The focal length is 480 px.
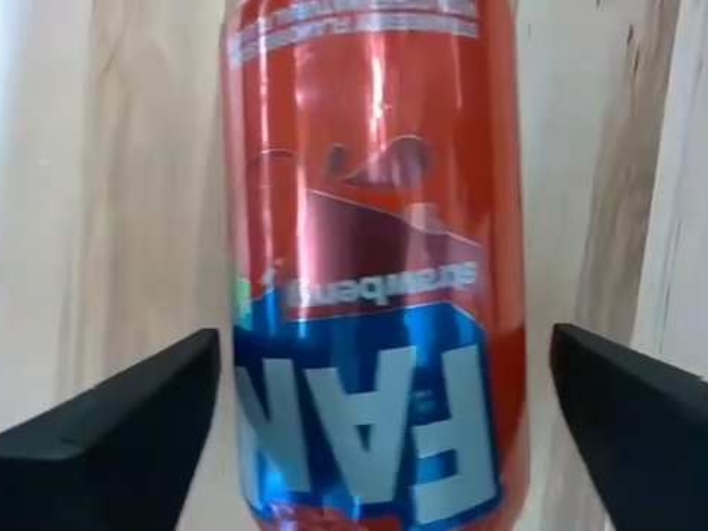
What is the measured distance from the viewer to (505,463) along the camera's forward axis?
0.275 ft

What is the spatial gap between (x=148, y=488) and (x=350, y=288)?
44 millimetres

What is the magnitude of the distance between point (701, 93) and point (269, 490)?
15.3 centimetres

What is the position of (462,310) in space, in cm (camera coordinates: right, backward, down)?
(1.8, -7.9, 0.7)

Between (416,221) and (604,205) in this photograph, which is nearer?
(416,221)

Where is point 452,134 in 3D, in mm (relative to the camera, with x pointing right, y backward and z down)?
(16, -79, -21)

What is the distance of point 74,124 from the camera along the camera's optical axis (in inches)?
5.87

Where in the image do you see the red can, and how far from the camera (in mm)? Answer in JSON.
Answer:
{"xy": [369, 266], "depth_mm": 77}

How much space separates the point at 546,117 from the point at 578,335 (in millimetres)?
70

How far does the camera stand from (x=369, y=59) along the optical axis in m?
0.078

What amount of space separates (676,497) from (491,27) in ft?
0.269

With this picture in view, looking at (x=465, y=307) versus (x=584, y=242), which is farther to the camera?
(x=584, y=242)

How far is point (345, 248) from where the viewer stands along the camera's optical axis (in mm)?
77

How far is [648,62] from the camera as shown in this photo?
0.138 metres

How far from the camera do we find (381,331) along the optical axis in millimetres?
76

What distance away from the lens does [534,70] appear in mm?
140

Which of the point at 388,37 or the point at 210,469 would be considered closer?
the point at 388,37

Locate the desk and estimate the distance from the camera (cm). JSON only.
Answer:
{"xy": [9, 295], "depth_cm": 15.2}

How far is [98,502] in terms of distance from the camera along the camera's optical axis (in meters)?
0.060
